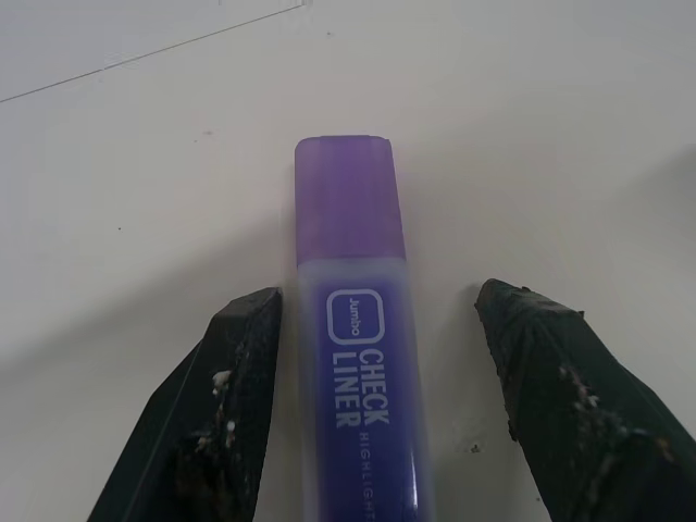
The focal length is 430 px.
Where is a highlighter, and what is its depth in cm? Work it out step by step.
Pixel: (353, 283)
Edges: (298, 331), (415, 327)
Span in the image = sqrt((415 - 298)^2 + (331 - 327)^2) = 117 px
True span ≈ 2.5 cm
Distance = focal length * true span / span in the image = 430 * 2.5 / 117 = 9.2 cm
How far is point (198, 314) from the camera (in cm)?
10.5
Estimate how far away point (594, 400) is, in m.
0.061
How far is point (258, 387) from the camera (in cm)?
8.7
